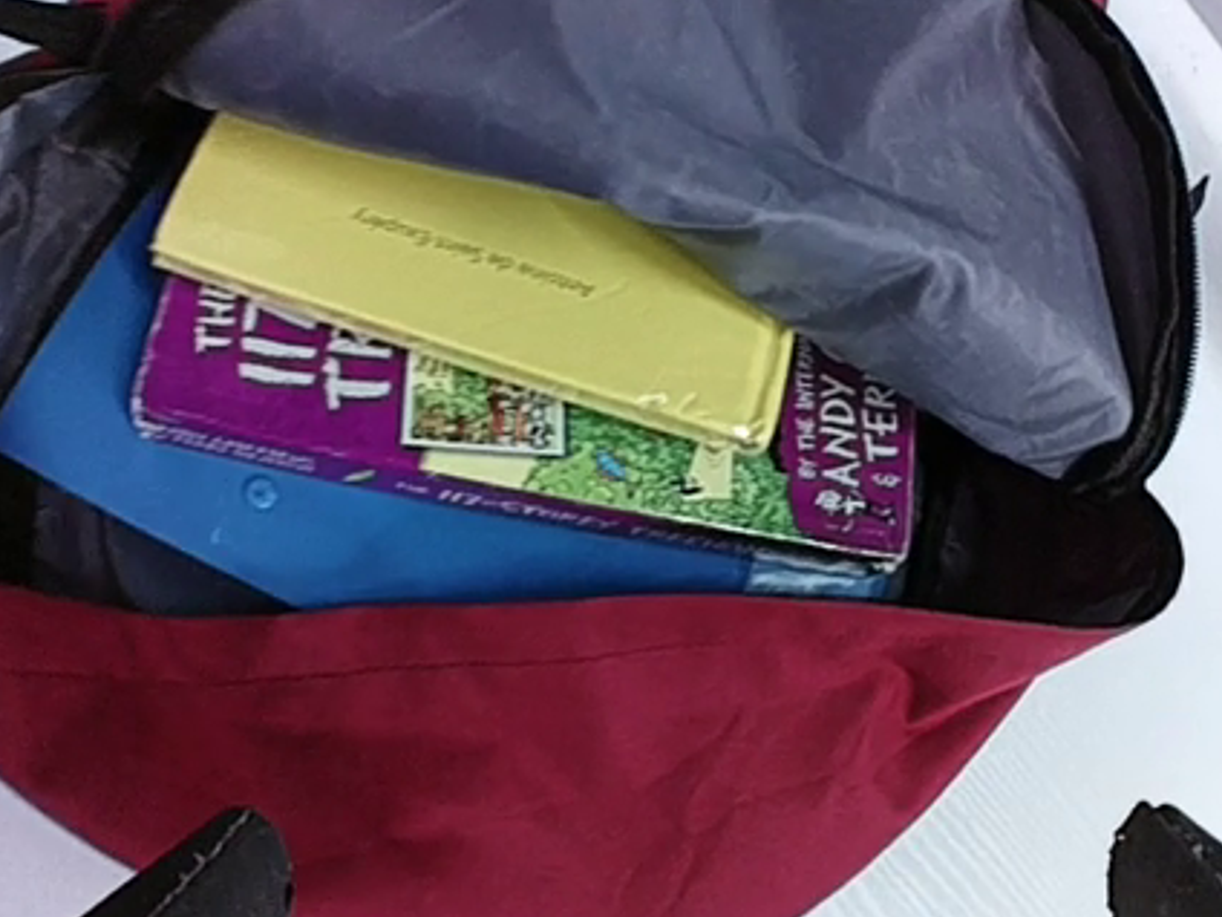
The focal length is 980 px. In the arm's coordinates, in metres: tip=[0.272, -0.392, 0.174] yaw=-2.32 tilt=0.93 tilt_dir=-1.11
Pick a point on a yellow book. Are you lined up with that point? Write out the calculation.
Yellow book: pixel (525, 286)
Going straight down, the gripper lands at: (459, 807)
Offset right in the picture ≈ 0.000 m
Offset up in the picture ≈ 0.116 m
Picture right, in the arm's axes = (cos(yaw), sin(yaw)) = (cos(-2.32), sin(-2.32)) = (-0.681, -0.732)
Picture up, in the arm's axes = (-sin(yaw), cos(yaw)) = (0.732, -0.681)
Move = offset right × picture right + offset up × picture up = 0.000 × (-0.681, -0.732) + 0.116 × (0.732, -0.681) = (0.085, -0.079) m
Goal = tip + move = (0.272, -0.392) + (0.085, -0.079) = (0.357, -0.471) m
Distance to move = √(0.085² + (-0.079)²) = 0.116 m
Lined up (within 0.02 m)? 0.116 ≥ 0.02, so no
